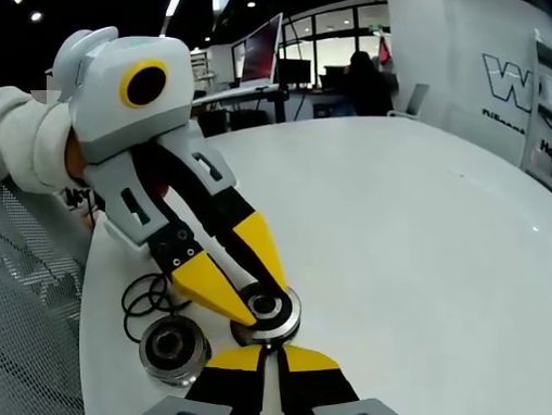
The spot at pixel (154,226) to the spot at pixel (422,301), how far in centimeters? Round it. Write numbers in words. Eighteen centimetres.
Taking depth into account, what's the distance between the spot at pixel (322,151) and the spot at pixel (103,381) in centimeters? Round it. Write numbers in words. Forty-two centimetres.
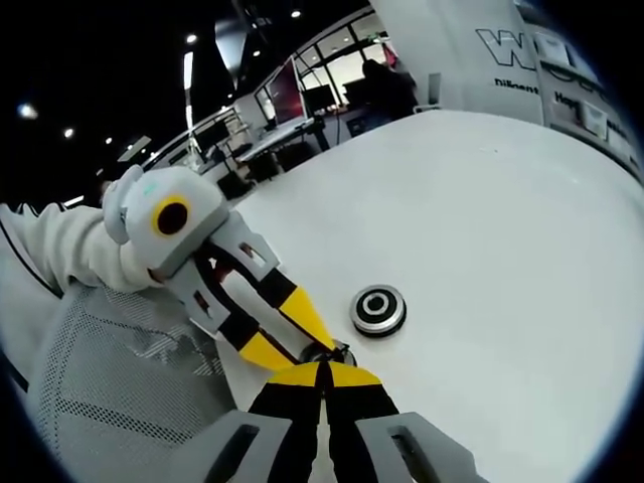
The spot at pixel (408,179) to the spot at pixel (382,298), how far in centimeters? Round it. Write numbers in words. Twenty-four centimetres.
Taking depth into account, what's the distance between the spot at pixel (475,179) and the spot at pixel (261,100) in centimeters? Round it. Write numbers in words. Five hundred eleven centimetres.
